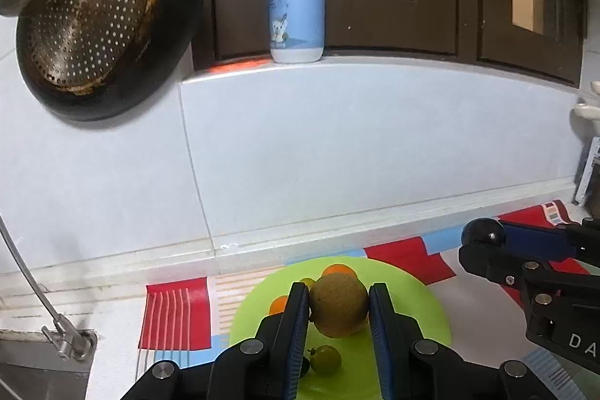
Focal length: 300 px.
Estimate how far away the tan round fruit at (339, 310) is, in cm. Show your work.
Physical size ~ 2.7 cm
Opposite edges: (339, 272), (339, 337)
Apparent size = 337 - 272 = 65 px
Distance from the camera = focal length * physical size / apparent size = 300 * 2.7 / 65 = 12.5 cm
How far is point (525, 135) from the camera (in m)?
0.398
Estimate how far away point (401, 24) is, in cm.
32.7
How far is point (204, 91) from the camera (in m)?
0.249
